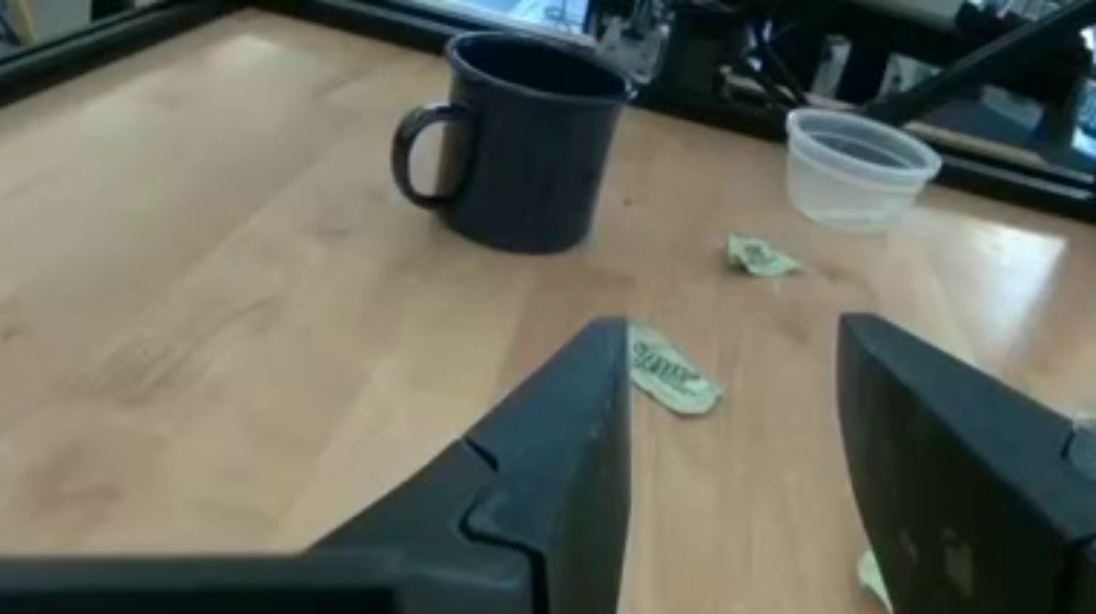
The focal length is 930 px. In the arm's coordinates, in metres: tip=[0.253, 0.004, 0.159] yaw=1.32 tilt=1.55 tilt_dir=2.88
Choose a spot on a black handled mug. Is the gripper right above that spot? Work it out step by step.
Black handled mug: at (529, 113)
Spot straight below the gripper: below the picture
Gap right in the picture ≈ -0.044 m
Gap up in the picture ≈ 0.347 m
Picture right, in the arm's axes = (cos(yaw), sin(yaw)) = (cos(1.32), sin(1.32)) = (0.248, 0.969)
Picture up, in the arm's axes = (-sin(yaw), cos(yaw)) = (-0.969, 0.248)
Move = gap right × picture right + gap up × picture up = -0.044 × (0.248, 0.969) + 0.347 × (-0.969, 0.248) = (-0.347, 0.043) m
New position = tip + move = (0.253, 0.004) + (-0.347, 0.043) = (-0.094, 0.047) m
Distance to move = √((-0.347)² + 0.043²) = 0.350 m
Lined up (within 0.02 m)? 0.350 ≥ 0.02, so no
